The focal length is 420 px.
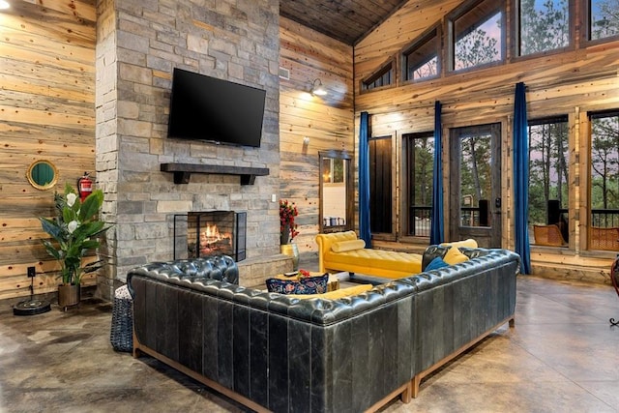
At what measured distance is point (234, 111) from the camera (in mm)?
5988

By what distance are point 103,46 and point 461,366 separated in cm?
530

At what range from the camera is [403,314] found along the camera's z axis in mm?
2541

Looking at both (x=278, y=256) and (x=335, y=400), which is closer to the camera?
(x=335, y=400)

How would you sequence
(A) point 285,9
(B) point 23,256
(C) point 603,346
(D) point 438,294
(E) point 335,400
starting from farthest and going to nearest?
(A) point 285,9 → (B) point 23,256 → (C) point 603,346 → (D) point 438,294 → (E) point 335,400

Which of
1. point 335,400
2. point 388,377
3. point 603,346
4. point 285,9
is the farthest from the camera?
point 285,9

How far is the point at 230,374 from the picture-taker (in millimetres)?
2496

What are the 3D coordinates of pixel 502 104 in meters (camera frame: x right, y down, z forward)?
(3.29, -1.73, 7.10)

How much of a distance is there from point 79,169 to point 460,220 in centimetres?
630

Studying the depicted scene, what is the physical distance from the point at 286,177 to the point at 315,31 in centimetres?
303

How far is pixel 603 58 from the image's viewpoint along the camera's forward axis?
6133 mm

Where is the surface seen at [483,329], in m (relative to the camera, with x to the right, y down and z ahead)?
(1.45, 1.02, 3.46)

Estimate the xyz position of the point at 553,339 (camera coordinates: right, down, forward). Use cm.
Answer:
(222, 121, 377)

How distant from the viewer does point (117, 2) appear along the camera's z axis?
4.93m

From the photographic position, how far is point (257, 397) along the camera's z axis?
2.34 meters

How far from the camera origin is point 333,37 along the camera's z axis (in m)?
8.66

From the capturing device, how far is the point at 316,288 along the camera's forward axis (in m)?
3.49

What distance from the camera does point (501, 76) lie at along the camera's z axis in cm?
711

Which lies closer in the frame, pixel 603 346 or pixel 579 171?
pixel 603 346

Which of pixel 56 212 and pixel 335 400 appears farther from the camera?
pixel 56 212

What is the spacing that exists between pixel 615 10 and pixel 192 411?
7.63 metres

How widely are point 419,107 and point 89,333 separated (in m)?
6.74

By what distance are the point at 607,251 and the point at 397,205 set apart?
3598 mm
